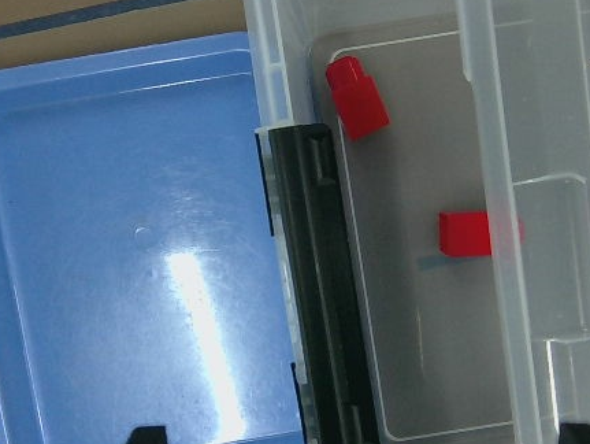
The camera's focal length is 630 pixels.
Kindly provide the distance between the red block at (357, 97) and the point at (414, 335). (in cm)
18.9

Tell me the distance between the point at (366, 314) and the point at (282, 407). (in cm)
9.9

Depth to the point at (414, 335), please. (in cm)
49.3

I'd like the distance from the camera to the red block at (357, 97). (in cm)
44.6

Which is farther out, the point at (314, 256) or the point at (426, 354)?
point at (426, 354)

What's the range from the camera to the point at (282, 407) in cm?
50.5

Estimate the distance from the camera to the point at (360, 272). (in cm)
48.9

